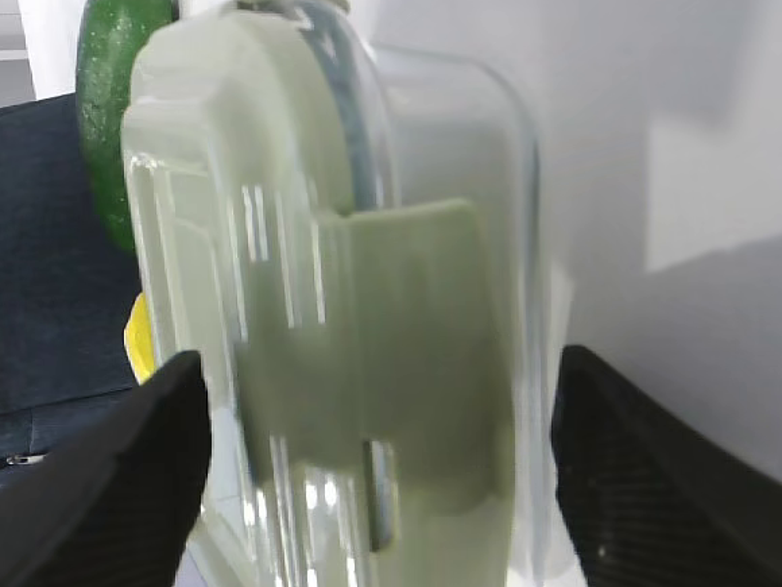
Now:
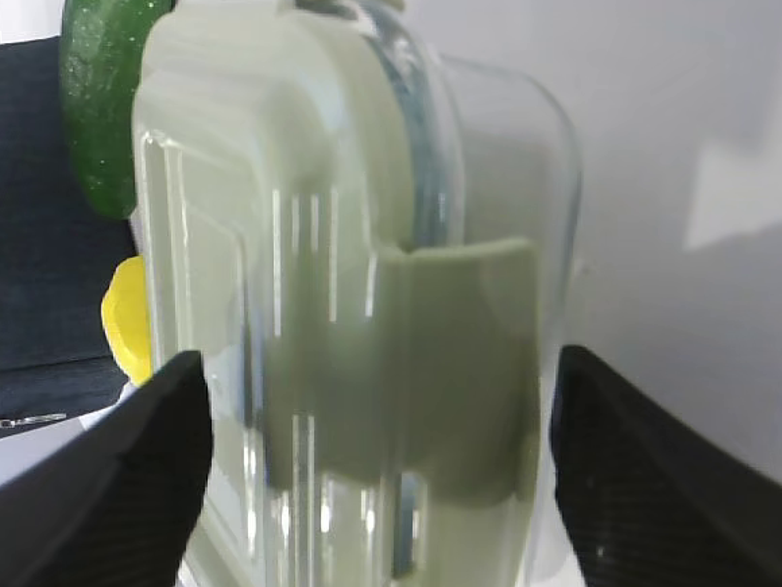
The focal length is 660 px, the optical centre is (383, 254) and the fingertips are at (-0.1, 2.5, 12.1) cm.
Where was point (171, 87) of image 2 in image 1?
[147, 107]
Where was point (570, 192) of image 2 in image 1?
[527, 170]
